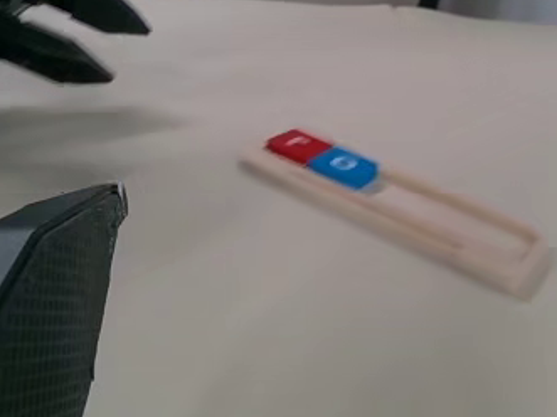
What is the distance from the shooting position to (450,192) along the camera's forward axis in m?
0.357

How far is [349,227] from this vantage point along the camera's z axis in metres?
0.333

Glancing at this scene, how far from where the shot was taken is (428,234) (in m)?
0.325

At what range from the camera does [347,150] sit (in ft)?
1.244

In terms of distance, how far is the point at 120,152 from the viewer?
1.245 ft

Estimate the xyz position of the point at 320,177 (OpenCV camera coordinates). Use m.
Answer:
(0.023, -0.017, 0.363)

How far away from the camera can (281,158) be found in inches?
14.91

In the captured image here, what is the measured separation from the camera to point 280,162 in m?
0.375

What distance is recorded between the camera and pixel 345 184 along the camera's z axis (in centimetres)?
35.9

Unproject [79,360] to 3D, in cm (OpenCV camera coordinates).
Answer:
(-2.5, 1.9, 8.7)

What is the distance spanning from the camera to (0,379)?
0.220 ft

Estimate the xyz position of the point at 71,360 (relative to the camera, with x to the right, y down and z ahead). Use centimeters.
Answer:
(-2.5, 1.8, 8.4)

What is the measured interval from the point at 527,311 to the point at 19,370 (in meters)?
0.251

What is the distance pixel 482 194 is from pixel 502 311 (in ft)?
0.356

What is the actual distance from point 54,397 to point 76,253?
0.018m
